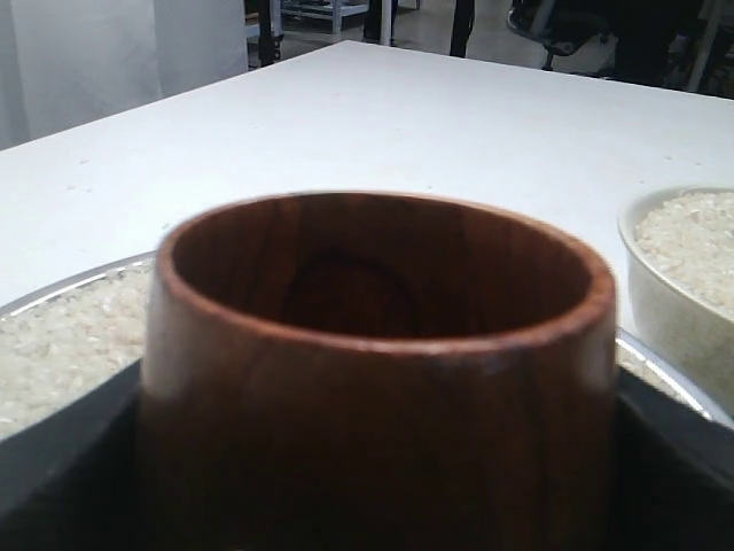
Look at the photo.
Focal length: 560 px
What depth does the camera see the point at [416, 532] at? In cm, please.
approx. 6.4 cm
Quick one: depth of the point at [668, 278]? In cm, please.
approx. 18.4 cm
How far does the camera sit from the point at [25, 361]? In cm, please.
approx. 15.4 cm
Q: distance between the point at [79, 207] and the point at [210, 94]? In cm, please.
approx. 23.3 cm
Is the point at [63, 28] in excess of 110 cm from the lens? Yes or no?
no
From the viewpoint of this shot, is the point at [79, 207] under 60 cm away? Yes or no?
yes
